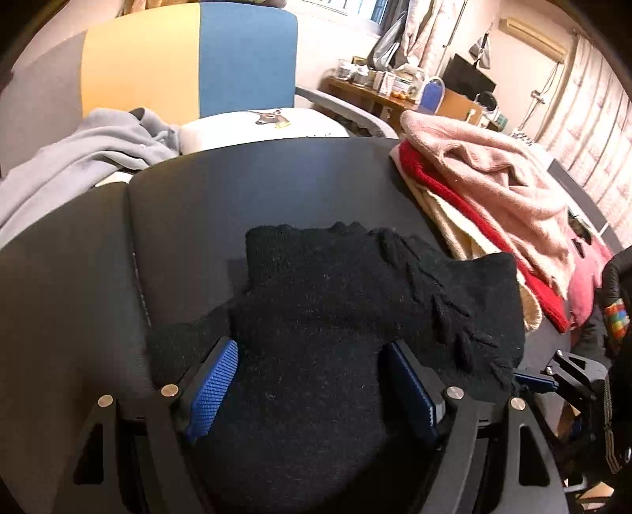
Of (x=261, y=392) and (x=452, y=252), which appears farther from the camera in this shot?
(x=452, y=252)

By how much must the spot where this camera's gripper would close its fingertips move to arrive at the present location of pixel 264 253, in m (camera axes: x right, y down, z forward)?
(-0.034, -0.048, 0.042)

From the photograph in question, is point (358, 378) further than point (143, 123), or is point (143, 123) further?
point (143, 123)

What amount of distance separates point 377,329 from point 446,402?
76mm

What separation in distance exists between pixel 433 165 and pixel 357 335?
0.293 metres

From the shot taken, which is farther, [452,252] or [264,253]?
[452,252]

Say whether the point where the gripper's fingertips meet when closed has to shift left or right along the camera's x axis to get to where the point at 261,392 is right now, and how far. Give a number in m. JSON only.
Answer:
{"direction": "left", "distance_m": 0.026}

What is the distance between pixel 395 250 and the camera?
0.185 metres

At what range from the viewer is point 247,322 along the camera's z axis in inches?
5.49

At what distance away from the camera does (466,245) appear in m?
0.265

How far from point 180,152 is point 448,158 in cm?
63.1

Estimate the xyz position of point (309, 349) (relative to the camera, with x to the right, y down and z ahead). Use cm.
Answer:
(-0.1, 4.3, 13.1)

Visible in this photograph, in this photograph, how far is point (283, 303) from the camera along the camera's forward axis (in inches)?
5.73

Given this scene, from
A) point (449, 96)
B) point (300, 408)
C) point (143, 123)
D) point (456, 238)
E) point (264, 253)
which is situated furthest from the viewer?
point (449, 96)

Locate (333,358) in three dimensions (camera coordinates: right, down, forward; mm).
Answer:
(12, 48, 128)

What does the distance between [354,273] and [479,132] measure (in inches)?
15.31

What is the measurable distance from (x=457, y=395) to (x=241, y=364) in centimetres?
10.7

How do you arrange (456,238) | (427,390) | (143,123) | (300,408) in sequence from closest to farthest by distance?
1. (427,390)
2. (300,408)
3. (456,238)
4. (143,123)

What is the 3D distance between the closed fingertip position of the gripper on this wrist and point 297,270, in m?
0.048

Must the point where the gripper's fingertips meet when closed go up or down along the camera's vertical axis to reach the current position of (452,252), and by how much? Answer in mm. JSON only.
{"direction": "up", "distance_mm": 59}

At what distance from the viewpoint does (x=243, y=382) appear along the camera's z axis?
115 millimetres

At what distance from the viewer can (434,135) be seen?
30.3 cm

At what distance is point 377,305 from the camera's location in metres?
0.151

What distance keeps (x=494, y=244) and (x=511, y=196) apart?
0.265 ft

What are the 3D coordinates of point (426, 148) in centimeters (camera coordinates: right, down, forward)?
(16.9, -18.2, 29.3)

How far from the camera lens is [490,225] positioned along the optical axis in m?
0.274

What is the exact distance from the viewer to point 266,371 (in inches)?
4.78
